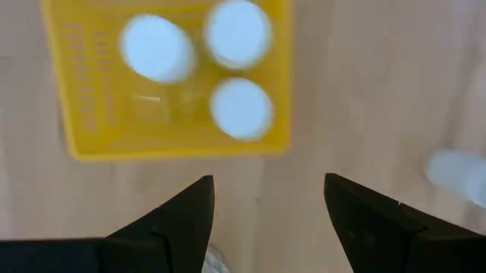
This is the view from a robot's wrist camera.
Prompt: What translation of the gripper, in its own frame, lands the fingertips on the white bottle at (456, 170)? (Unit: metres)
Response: 0.179 meters to the right, then 0.045 meters down, then 0.100 meters forward

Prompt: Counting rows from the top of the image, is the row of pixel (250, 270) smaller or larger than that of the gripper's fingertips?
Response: larger

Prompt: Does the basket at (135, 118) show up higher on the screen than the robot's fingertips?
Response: yes

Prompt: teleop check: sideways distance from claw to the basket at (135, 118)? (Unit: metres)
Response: 0.109 meters to the left

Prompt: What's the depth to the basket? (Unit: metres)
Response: 0.220 meters

